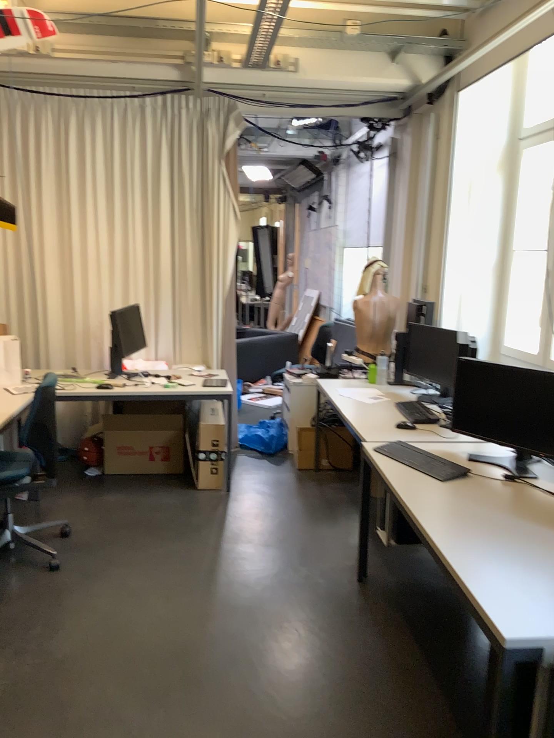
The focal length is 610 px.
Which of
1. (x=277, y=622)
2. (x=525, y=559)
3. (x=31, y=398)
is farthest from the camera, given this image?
(x=31, y=398)

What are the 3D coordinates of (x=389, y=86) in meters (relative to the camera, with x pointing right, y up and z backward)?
(0.81, 1.96, -4.40)

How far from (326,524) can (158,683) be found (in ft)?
5.53

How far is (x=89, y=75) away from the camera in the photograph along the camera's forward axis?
4.08m

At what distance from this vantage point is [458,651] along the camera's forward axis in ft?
8.37

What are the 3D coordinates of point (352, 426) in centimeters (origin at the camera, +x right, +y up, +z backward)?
(43, -37, -349)

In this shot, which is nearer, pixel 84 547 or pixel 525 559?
pixel 525 559

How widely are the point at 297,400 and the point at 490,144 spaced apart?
2.39m

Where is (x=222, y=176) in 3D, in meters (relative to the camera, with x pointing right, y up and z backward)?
(-0.42, 1.46, -4.86)

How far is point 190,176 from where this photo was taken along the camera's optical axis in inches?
194

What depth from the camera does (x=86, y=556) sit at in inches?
131

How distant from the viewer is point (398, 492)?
2.45 meters

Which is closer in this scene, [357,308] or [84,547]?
[84,547]

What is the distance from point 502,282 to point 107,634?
3600mm

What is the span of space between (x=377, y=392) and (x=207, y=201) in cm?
204

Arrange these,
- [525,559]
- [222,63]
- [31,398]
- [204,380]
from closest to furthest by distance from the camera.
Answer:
[525,559] → [31,398] → [222,63] → [204,380]

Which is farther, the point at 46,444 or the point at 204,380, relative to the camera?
the point at 204,380

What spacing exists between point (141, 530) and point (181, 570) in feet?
1.87

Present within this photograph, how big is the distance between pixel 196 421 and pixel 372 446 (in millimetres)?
1905

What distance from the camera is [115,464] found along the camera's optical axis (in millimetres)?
4535

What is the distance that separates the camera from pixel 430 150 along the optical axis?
453 cm

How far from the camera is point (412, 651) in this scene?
2.59 m

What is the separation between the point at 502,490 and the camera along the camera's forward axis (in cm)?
245
